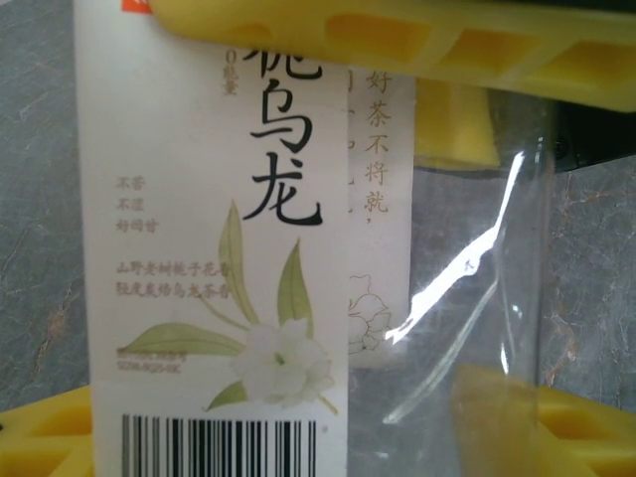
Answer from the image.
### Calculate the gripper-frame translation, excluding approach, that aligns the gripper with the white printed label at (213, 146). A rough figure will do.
0.02 m left and 0.06 m up

